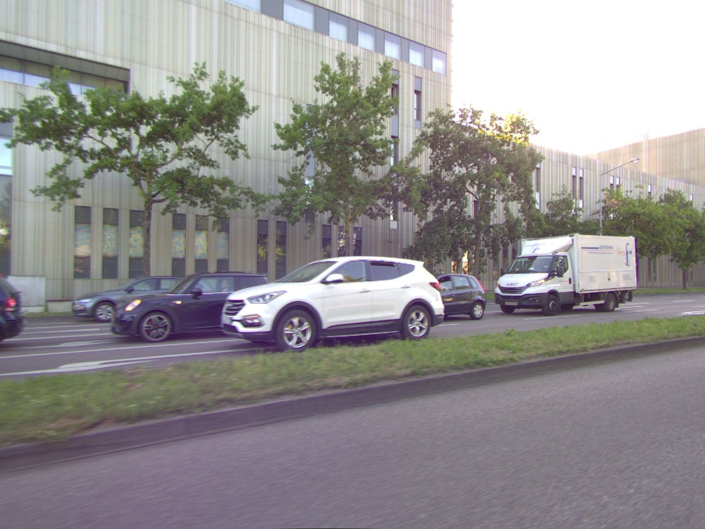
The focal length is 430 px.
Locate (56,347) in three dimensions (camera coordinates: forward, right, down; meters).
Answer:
(7.39, -5.24, 1.40)

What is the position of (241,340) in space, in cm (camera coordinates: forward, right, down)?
(819, -213, 140)

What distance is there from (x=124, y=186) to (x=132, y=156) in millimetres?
5987

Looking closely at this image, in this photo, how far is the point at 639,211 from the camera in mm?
37000

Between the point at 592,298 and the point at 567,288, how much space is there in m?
1.55

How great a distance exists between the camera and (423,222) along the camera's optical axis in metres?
30.9

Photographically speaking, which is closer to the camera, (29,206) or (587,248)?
(587,248)

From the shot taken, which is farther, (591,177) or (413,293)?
(591,177)

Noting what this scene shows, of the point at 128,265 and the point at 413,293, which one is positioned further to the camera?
the point at 128,265

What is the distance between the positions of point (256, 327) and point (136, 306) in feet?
10.6

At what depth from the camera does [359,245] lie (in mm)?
31817

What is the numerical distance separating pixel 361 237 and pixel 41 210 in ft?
64.5

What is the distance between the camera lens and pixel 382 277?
8.43 metres

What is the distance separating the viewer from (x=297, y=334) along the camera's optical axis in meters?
7.30

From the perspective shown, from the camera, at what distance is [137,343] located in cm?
775

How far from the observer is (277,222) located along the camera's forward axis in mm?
28238

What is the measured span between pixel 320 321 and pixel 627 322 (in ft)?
22.6

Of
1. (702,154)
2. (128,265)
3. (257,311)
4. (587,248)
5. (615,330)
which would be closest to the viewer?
(257,311)

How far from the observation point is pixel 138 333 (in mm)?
9451

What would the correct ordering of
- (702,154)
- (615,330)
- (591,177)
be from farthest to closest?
(702,154), (591,177), (615,330)

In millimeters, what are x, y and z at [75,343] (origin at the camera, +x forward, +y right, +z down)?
(7846, -5182, 1418)

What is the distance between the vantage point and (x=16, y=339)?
834cm

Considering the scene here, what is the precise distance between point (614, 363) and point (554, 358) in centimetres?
105
